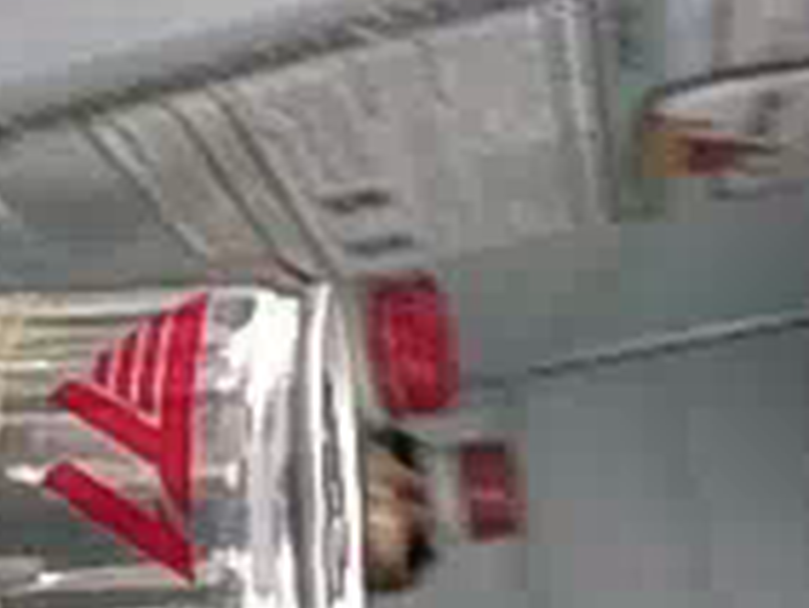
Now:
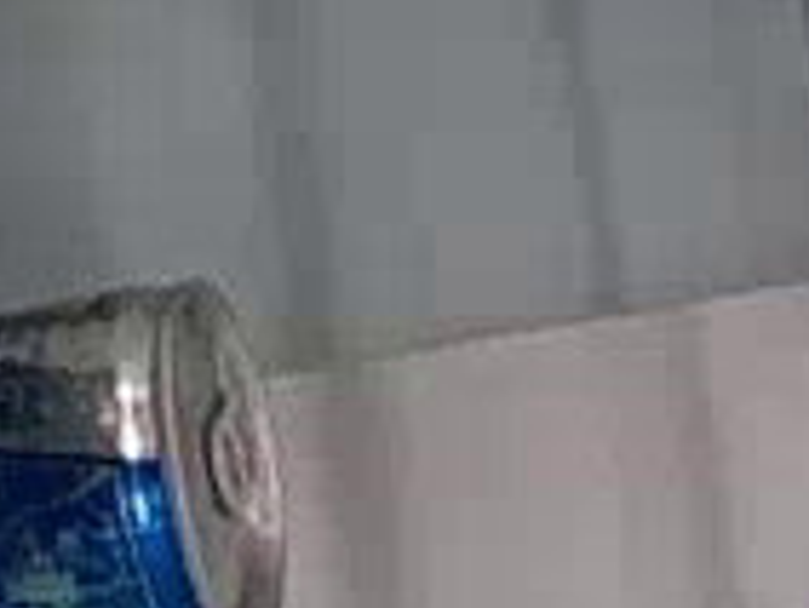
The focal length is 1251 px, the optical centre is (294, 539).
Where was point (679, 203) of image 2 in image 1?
out of view
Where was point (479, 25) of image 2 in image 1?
[649, 590]
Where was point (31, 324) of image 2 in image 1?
out of view
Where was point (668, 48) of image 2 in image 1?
out of view
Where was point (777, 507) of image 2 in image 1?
out of view
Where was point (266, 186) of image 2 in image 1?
out of view
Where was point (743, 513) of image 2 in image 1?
out of view
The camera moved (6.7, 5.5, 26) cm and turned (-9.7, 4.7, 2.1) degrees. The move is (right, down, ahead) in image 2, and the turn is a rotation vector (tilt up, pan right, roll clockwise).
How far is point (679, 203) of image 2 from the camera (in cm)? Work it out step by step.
Same point in image 1: out of view, so can't triangulate
Depth ≈ 31.4 cm
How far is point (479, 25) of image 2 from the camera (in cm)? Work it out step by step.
Same point in image 1: (649, 590)
Lens distortion: small
Without the rotation = (649, 590) rotated by (9.7, -4.7, -2.1) degrees = (540, 367)
Disparity in y = 367 − 25 = 342 px
Pixels from centre = 367 − 539 = -172 px
Depth = (focal length × move down − pixels from centre × move ahead) ÷ disparity = (1251 × 5.5 − (-172) × 26) ÷ 342 = (6880.5 − (-4472)) ÷ 342 = 11352.5 ÷ 342 = 33.2 cm
